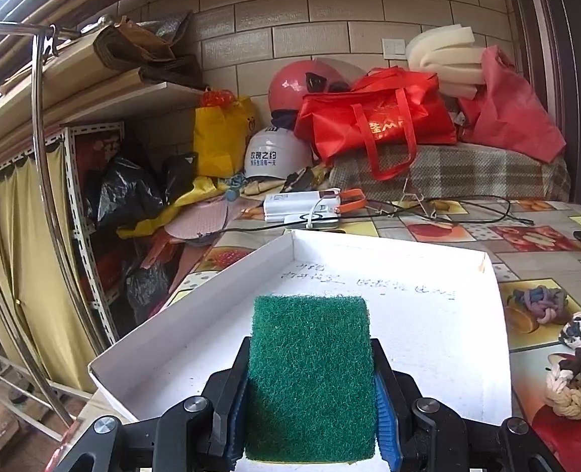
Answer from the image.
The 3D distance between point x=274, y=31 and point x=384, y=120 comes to 618 mm.
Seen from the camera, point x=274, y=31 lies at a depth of 975 mm.
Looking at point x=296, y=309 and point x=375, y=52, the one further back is point x=375, y=52.
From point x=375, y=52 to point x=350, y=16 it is 171 mm.
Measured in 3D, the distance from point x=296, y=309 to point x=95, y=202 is 953 mm.
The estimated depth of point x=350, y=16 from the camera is 922 mm.
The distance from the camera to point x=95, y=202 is 825 mm.
